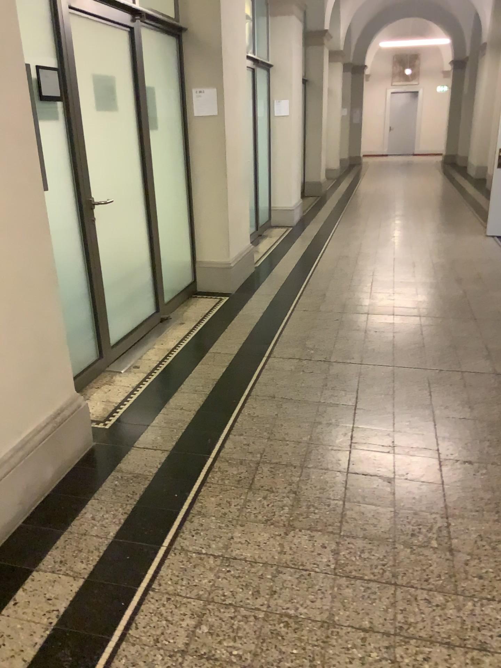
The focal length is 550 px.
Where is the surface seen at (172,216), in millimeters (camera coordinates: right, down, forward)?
(-652, -929, 4664)

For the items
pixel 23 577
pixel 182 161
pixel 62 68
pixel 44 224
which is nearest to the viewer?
pixel 23 577

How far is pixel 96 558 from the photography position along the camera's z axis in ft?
6.57

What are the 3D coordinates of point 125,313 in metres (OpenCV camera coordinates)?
(-0.88, -0.10, 3.91)

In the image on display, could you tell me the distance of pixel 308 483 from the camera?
2402mm

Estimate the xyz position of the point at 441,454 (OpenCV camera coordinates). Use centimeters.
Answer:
(89, 59, 258)

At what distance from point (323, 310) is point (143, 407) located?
6.51 feet

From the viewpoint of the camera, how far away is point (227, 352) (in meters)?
3.80

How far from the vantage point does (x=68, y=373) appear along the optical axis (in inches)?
101

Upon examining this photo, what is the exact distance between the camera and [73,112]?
9.68 ft

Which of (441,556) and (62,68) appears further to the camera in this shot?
(62,68)

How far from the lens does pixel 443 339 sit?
388 cm

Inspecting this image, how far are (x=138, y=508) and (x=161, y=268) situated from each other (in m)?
2.55

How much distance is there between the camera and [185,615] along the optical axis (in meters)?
1.76

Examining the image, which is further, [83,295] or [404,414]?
[83,295]

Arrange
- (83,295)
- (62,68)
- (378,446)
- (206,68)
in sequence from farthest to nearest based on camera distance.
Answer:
(206,68), (83,295), (62,68), (378,446)

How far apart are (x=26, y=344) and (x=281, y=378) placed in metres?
1.60

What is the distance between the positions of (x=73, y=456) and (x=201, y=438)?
0.61 meters

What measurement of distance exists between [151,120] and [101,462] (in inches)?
101

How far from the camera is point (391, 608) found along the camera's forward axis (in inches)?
69.9

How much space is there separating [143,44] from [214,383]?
243cm

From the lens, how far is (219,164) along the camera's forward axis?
4.80 m
